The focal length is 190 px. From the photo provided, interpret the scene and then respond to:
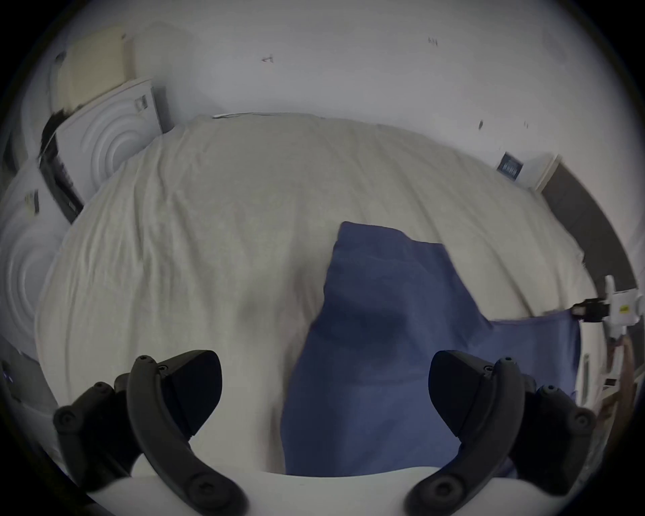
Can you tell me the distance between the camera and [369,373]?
13.3 cm

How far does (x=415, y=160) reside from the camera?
40.5 centimetres

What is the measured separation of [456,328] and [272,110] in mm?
975

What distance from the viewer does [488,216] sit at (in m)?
0.304

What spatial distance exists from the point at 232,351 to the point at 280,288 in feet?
0.243

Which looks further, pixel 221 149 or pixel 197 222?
pixel 221 149

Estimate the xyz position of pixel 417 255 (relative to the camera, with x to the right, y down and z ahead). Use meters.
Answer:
(0.115, -0.004, 0.215)

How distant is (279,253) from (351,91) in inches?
31.51

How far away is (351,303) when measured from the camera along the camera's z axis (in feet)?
0.567

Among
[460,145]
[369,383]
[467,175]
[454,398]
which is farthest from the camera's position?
[460,145]

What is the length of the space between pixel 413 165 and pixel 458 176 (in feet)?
0.519

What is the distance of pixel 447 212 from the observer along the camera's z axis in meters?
0.281

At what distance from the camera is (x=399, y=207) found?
26.9 cm

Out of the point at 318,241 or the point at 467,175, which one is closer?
the point at 318,241

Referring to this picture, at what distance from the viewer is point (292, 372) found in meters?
0.138

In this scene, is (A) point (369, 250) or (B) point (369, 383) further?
(A) point (369, 250)

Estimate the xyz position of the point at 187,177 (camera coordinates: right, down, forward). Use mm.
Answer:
(-255, -152, 280)

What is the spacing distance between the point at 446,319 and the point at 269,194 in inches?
10.77

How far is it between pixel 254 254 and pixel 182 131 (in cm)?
66.5

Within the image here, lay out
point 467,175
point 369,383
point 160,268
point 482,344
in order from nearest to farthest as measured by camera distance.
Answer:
point 369,383 → point 482,344 → point 160,268 → point 467,175

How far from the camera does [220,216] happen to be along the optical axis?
8.95 inches

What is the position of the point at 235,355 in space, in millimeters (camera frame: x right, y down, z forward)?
(-75, 84, 140)

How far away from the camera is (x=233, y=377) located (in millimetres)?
130
